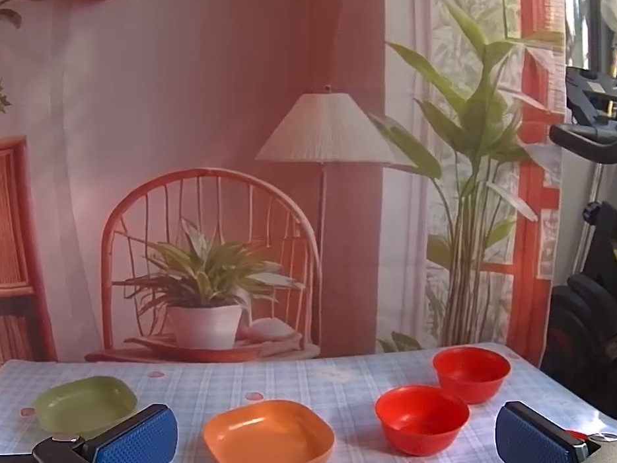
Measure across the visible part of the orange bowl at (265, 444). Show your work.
Actual span ~ 14.7 cm
Edges: (216, 461), (327, 424)
Span in pixels = sqrt((327 - 216)**2 + (461 - 424)**2) = 117 px
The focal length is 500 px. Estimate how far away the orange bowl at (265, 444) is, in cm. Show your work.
Distance from the camera = focal length * actual span / span in pixels = 500 * 14.7 / 117 = 62.8 cm
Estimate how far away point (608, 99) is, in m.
0.949
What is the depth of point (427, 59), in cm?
83.2
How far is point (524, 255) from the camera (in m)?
0.984
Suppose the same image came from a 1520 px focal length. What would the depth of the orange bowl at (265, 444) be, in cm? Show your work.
Distance from the camera = focal length * actual span / span in pixels = 1520 * 14.7 / 117 = 191.0 cm
